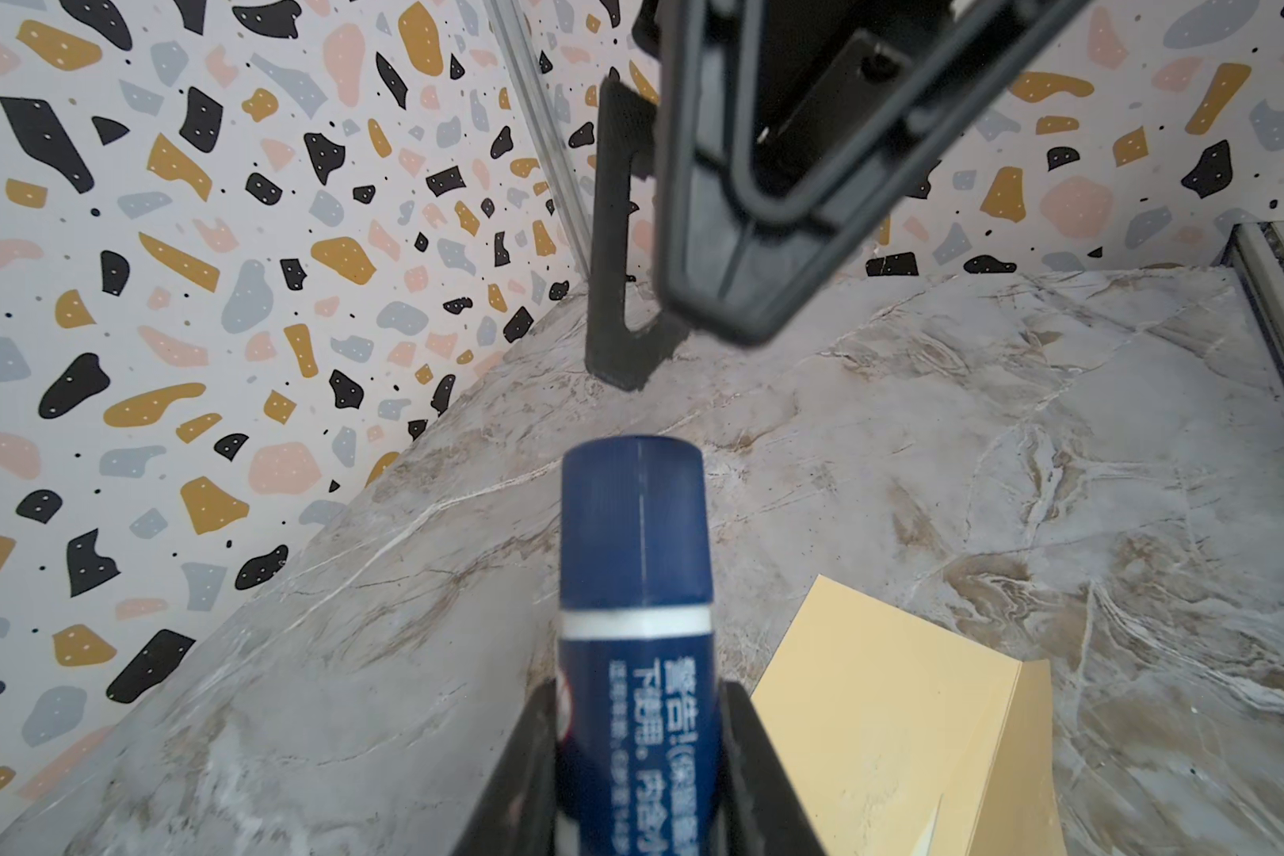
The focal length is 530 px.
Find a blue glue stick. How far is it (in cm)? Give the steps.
Location: (635, 575)
Edges: (557, 650), (713, 650)
Size in the image = 713 - 557 = 156 px
Real size ≈ 2.3 cm
Distance from the camera = focal length * real size / size in the image = 530 * 2.3 / 156 = 7.8 cm
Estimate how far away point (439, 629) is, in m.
0.393
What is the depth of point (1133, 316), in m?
0.431
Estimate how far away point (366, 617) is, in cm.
42.3
